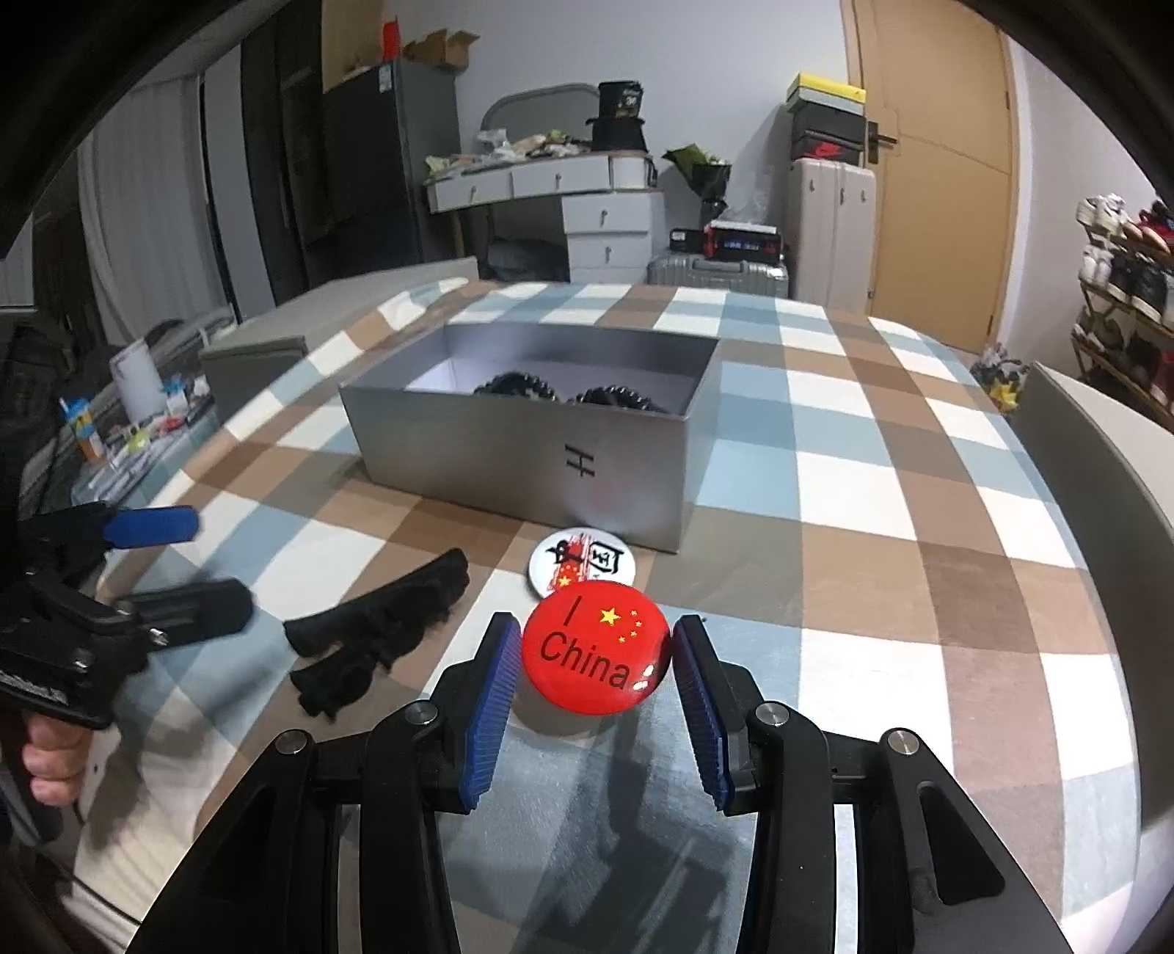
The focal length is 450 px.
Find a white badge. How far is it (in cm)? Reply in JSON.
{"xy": [577, 555], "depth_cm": 18.3}
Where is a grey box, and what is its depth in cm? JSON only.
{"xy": [625, 472], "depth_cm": 17.2}
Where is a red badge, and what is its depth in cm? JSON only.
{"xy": [593, 641], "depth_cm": 12.1}
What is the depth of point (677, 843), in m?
0.102
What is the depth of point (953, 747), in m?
0.106
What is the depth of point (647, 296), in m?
0.520
